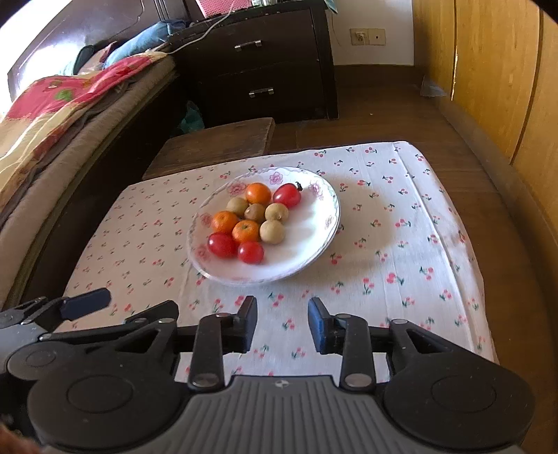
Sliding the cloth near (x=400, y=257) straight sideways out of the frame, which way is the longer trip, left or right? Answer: left
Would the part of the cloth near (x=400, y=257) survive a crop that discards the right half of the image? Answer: no
